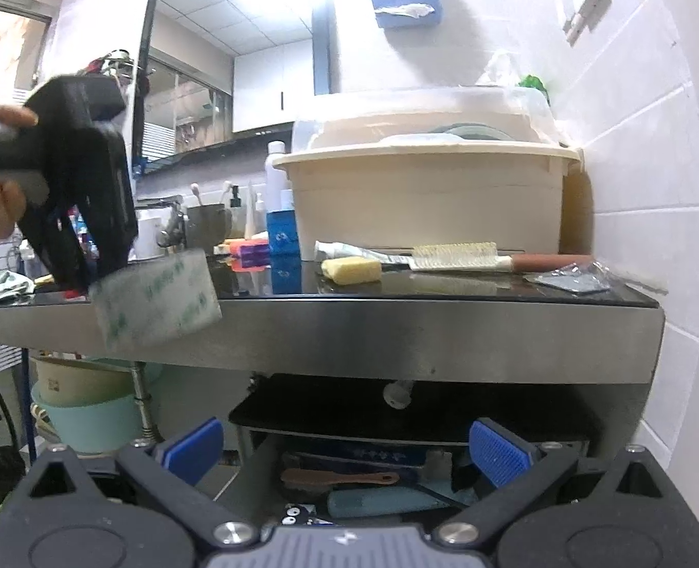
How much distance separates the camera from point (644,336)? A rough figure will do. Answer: 27 cm
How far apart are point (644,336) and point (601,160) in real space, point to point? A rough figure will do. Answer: 24 cm
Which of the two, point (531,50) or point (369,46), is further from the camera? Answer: point (369,46)
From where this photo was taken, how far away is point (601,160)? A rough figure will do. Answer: 39 cm
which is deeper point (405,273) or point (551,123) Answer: point (551,123)
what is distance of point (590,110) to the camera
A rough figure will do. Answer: 39 cm
